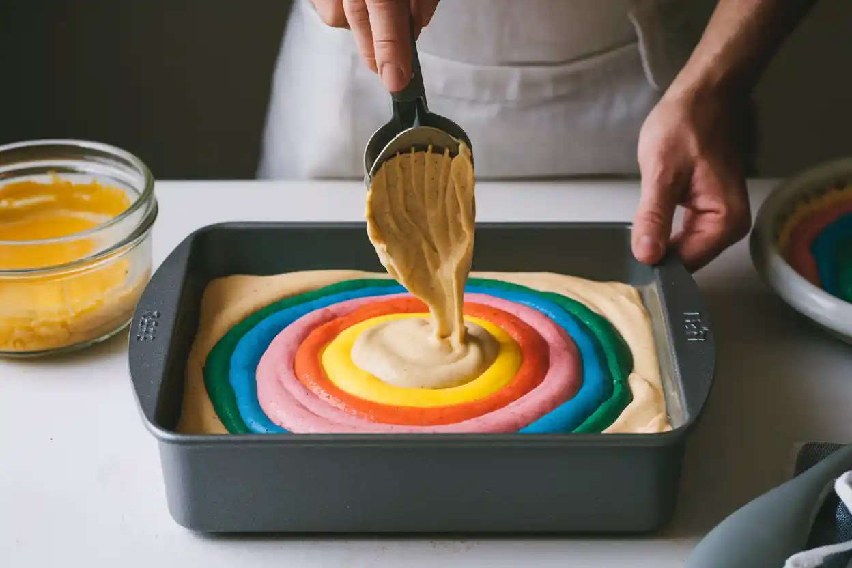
- the orange batter ring near (421, 415) vs the metal baking pan near (418, 461) bigger: The metal baking pan.
- est. length of the yellow batter ring near (416, 395): 11.8 cm.
- the rainbow batter swirl near (346, 396) longest dimension: 26.5 cm.
